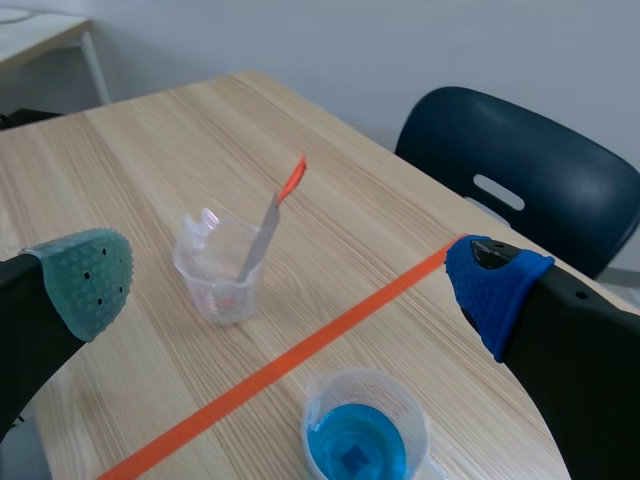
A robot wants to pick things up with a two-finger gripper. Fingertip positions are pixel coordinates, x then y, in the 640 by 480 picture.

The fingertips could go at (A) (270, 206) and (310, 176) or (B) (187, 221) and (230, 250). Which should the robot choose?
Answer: B

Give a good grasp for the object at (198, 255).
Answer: [[260, 189], [322, 191]]

